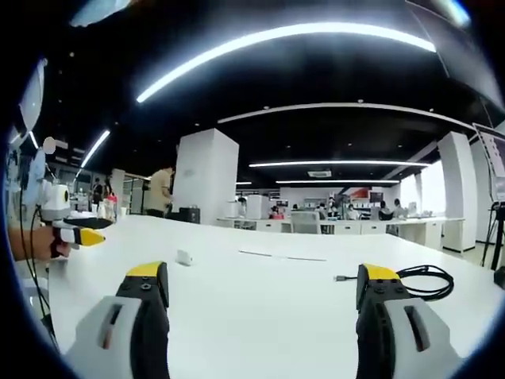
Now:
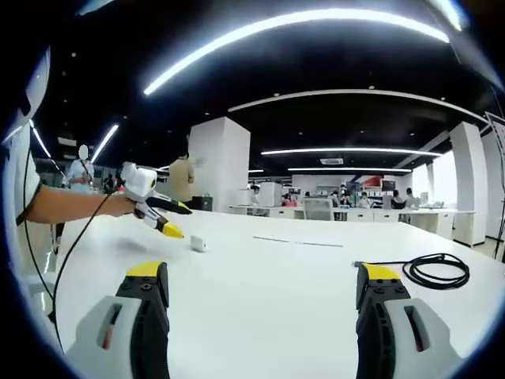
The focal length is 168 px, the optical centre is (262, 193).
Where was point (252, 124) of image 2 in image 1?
[241, 136]
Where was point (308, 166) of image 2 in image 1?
[296, 179]
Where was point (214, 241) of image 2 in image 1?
[202, 255]
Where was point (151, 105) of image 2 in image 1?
[143, 112]
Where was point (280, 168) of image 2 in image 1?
[268, 181]
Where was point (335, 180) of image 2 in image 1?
[323, 193]
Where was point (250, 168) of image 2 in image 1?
[238, 180]
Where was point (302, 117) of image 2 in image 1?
[291, 130]
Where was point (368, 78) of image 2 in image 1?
[357, 91]
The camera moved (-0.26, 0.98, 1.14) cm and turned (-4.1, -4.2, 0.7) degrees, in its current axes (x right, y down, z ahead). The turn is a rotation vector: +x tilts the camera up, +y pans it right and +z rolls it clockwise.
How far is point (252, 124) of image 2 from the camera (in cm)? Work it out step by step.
Same point in image 1: (241, 136)
Lens distortion: small
With the camera's turn undone = (241, 136) rotated by (4.1, 4.2, -0.7) degrees = (252, 123)
Shift in y = 123 - 124 = -1 px, too small to triangulate
Depth ~ 373.1 cm
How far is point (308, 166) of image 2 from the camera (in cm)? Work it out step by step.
Same point in image 1: (296, 179)
Lens distortion: small
With the camera's turn undone = (296, 179) rotated by (4.1, 4.2, -0.7) degrees = (309, 166)
Shift in x = 309 - 308 = 1 px, too small to triangulate
Depth ~ 514.9 cm
